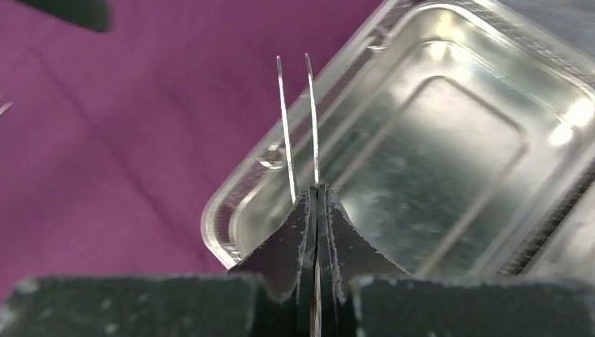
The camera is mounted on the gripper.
Please estimate how far pixel (354, 15) lies from pixel (163, 9). Answer in metres. Roughly is fine. Tell me briefly.
=> About 0.19 m, straight-line.
what is distance of pixel (354, 15) to the camera
Answer in metres. Roughly is fine. Answer in a sentence.
=> I'd say 0.38 m.
Judging by depth only, is pixel (345, 31) nearer to the viewer than pixel (585, 145)? Return a boolean.
=> false
Now find how far pixel (345, 31) is from pixel (585, 145). Answer in metres. Roughly is fine. Tell me briefly.
=> About 0.21 m apart.
Give me the depth of pixel (418, 1). Answer in metres. Roughly is fine. Tell me briefly.
=> 0.31 m, roughly.
How far is pixel (247, 102) from me, looking through this camera in metres? Roughly is fine. Answer in a sentence.
=> Its depth is about 0.38 m.
how far apart pixel (418, 1) and pixel (247, 102)
Answer in metres. Roughly is fine. Tell me briefly.
=> Close to 0.17 m.
What is the distance between the camera and pixel (163, 9) in metres? Roughly is fine. Tell me briefly.
=> 0.43 m from the camera.
